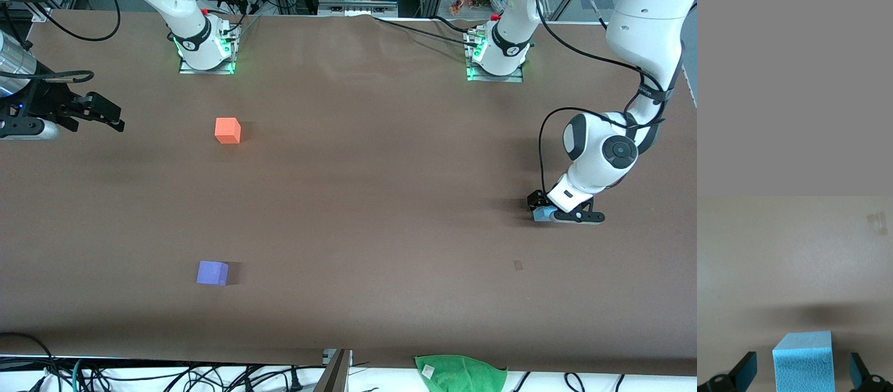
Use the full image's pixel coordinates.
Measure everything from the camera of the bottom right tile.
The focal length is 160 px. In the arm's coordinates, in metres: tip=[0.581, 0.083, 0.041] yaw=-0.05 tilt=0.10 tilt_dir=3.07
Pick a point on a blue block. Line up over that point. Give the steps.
Blue block: at (804, 366)
Going straight down, the gripper lands at: (803, 355)
Gap right in the image ~ 0.004 m
Gap up in the image ~ -0.002 m
Image right, in the arm's axes = (cos(yaw), sin(yaw)) = (cos(-0.05), sin(-0.05)) = (0.999, -0.050)
Image up, in the arm's axes = (-sin(yaw), cos(yaw)) = (0.050, 0.999)
Move = gap right * image right + gap up * image up = 0.004 * (0.999, -0.050) + (-0.002) * (0.050, 0.999) = (0.004, -0.002) m
Goal = tip + move = (0.581, 0.083) + (0.004, -0.002) = (0.585, 0.081) m
Distance to move = sqrt(0.004**2 + (-0.002)**2) = 0.004 m
Lined up before the move (within 0.02 m)? 0.004 < 0.02, so yes
